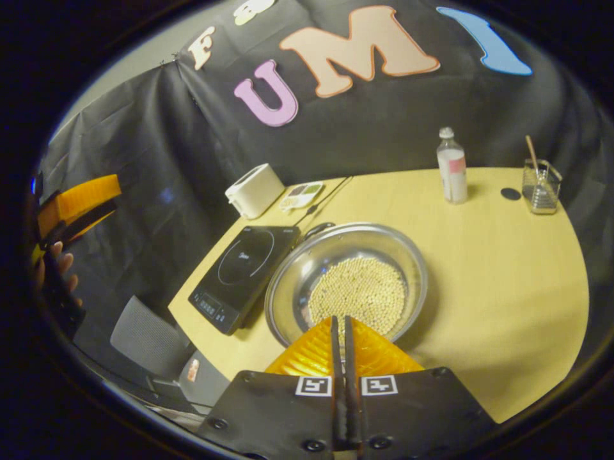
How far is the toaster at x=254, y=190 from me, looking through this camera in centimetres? About 74.5 cm.
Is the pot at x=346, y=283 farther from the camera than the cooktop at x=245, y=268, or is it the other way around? The cooktop is farther.
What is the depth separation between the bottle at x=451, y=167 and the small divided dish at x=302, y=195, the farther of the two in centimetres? 36.4 cm.
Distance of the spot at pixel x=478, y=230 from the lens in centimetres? Its depth is about 30.0 cm.
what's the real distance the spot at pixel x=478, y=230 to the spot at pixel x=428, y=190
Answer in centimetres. Roughly 19.8 cm.
